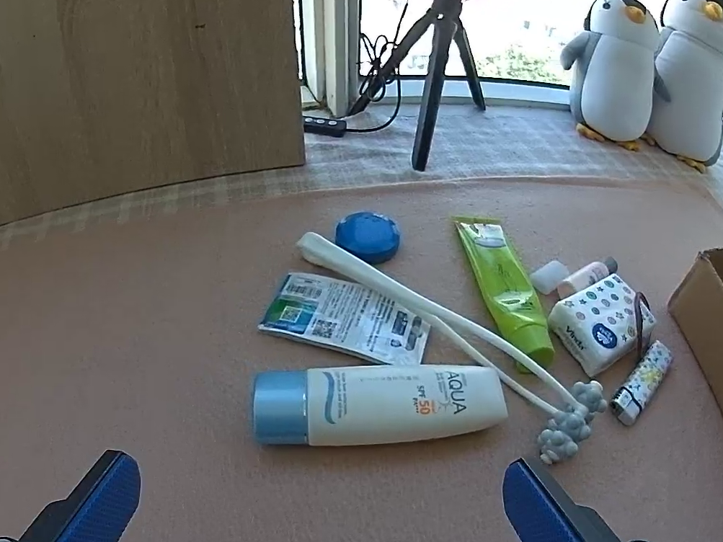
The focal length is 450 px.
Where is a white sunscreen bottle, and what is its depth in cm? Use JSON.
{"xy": [433, 401], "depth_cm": 23.3}
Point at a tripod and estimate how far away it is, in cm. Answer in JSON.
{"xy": [445, 11], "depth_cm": 34.9}
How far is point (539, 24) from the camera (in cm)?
45.6
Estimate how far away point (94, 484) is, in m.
0.09
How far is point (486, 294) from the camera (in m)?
0.30
